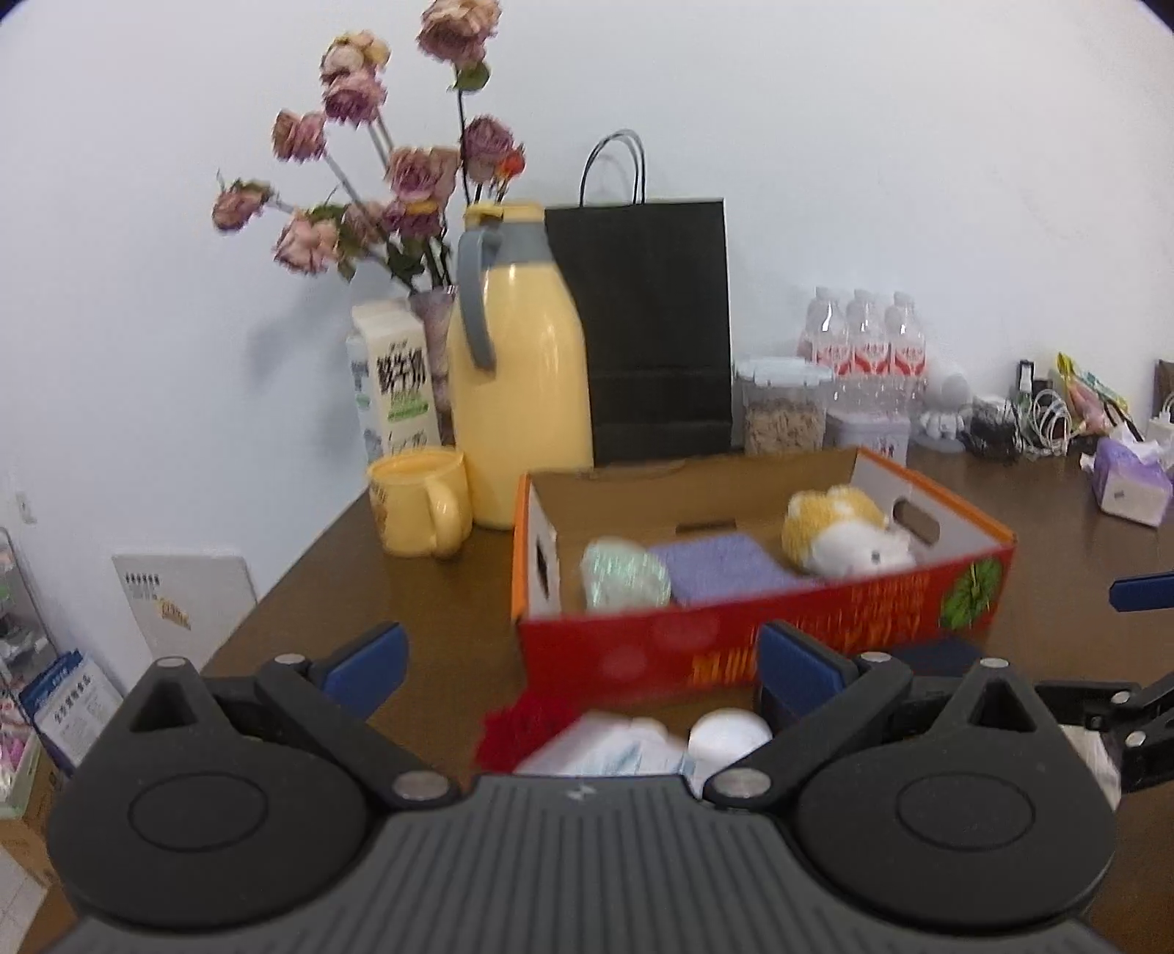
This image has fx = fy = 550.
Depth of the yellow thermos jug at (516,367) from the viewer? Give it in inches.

19.0 in

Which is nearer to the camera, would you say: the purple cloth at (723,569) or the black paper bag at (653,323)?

the purple cloth

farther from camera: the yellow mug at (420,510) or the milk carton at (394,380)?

the milk carton

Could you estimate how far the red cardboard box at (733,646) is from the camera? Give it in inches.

10.9 in

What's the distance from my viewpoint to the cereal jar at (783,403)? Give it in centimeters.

61.0 cm

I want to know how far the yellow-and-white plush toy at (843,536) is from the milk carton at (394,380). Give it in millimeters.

469 mm

